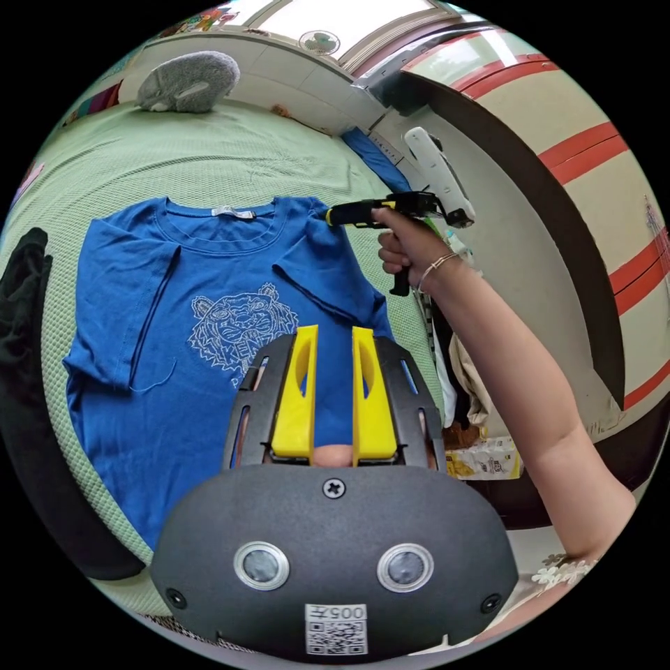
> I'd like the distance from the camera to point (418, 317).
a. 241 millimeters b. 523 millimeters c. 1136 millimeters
b
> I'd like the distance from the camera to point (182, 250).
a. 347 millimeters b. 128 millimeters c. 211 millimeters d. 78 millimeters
c
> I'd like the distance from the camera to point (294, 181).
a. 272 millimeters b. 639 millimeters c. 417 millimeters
c
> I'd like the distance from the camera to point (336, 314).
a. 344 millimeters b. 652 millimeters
a
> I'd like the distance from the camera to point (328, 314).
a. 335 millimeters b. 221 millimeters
a
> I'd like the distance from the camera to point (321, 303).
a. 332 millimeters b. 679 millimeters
a
